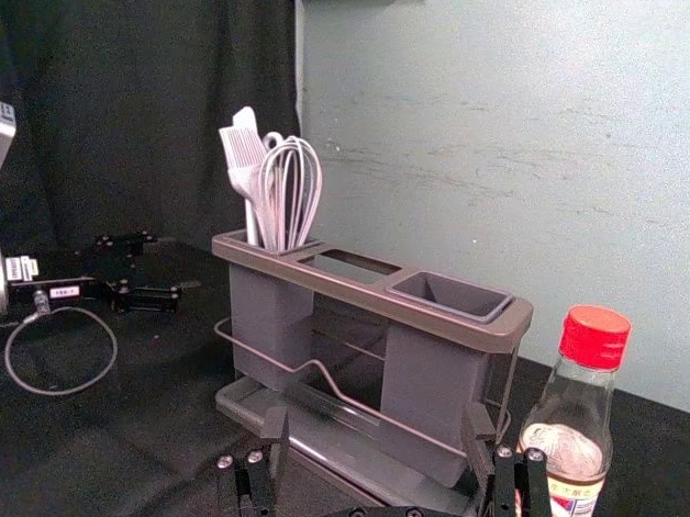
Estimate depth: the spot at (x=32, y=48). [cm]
Approx. 65.7 cm
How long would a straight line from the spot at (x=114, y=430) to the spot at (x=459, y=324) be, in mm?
Approx. 304 mm
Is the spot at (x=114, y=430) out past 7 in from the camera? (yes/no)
Yes
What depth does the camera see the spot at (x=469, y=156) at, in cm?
Approx. 76.0 cm
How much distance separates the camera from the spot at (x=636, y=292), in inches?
Approx. 26.4 in
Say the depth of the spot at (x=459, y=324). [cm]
Approx. 22.6 cm
